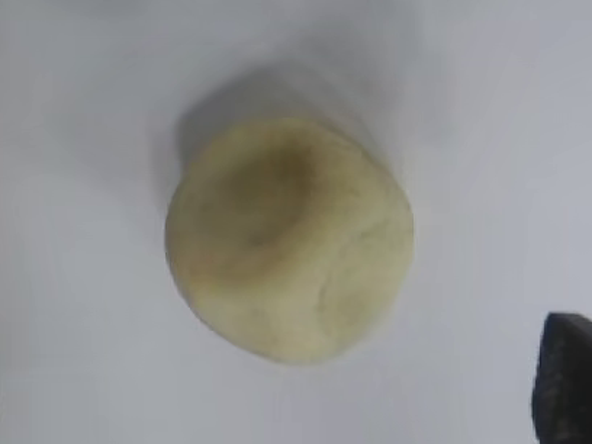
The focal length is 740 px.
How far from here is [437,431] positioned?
0.637 feet

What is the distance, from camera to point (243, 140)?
17.4cm

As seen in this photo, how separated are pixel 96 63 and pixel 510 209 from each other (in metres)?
0.107

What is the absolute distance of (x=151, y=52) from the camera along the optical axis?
0.593 feet

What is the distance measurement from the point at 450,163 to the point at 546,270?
0.034m

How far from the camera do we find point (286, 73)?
0.177 m

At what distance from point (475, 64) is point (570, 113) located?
0.079ft

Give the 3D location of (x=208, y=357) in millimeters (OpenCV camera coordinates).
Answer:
(-23, 36, 199)

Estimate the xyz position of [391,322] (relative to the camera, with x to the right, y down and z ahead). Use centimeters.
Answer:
(2.4, 2.5, 18.9)

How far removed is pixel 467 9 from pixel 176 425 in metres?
0.131

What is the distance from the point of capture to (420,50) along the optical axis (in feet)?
0.563

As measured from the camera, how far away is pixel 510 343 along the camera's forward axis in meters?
0.185

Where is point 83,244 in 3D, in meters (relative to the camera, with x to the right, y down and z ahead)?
(-0.056, 0.006, 0.195)

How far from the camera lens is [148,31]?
180 mm

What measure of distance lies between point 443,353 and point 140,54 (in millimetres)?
105

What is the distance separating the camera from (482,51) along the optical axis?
0.170 metres

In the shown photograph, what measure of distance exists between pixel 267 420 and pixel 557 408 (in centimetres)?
9.8

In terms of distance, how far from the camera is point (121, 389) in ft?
0.672
